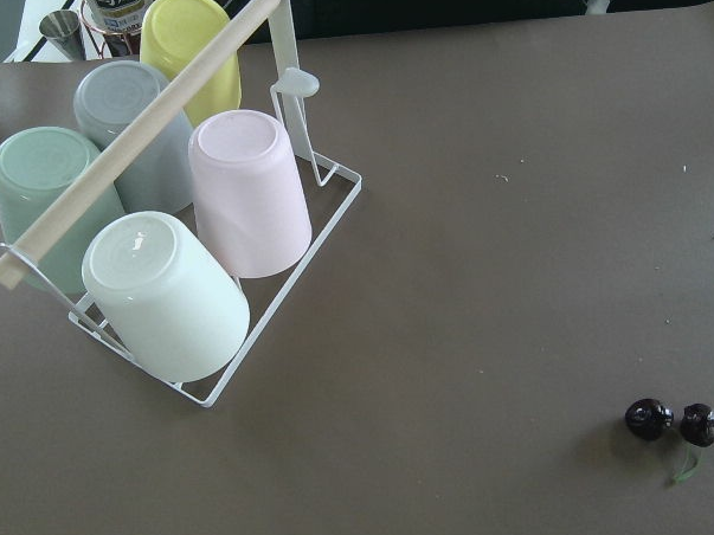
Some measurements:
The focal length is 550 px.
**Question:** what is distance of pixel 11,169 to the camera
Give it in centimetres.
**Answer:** approx. 29.3 centimetres

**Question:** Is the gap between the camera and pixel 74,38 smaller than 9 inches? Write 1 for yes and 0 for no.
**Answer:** 0

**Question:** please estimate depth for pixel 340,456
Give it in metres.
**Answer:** approx. 0.387 metres

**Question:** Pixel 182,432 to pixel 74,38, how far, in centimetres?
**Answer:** approx. 43.1 centimetres

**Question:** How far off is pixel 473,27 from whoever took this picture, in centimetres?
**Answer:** approx. 57.6 centimetres

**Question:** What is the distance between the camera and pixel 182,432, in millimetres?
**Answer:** approx. 392 millimetres

